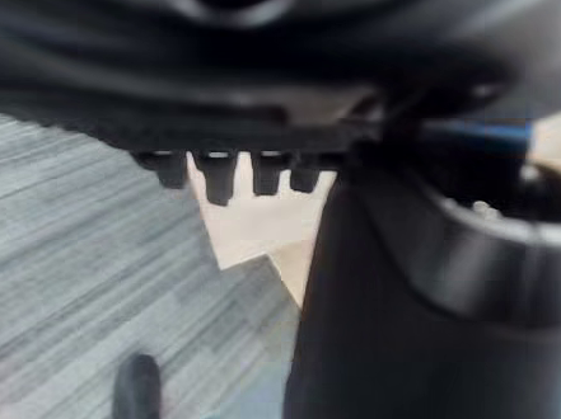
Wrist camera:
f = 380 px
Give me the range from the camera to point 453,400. 4.8cm.
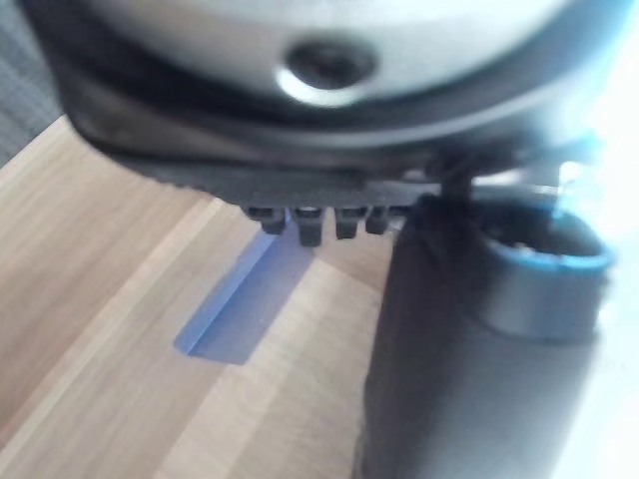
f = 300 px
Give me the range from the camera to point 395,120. 5.0cm.
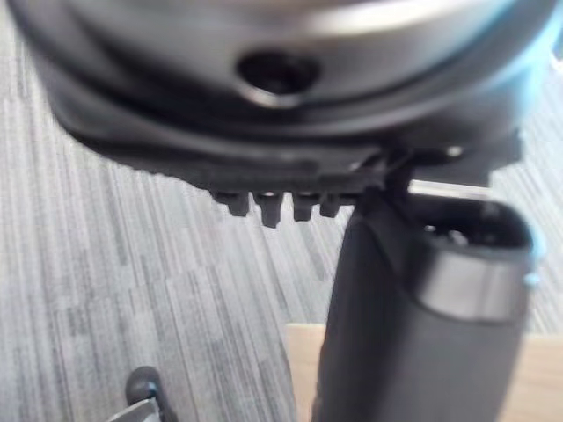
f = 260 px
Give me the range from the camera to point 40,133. 50.8cm.
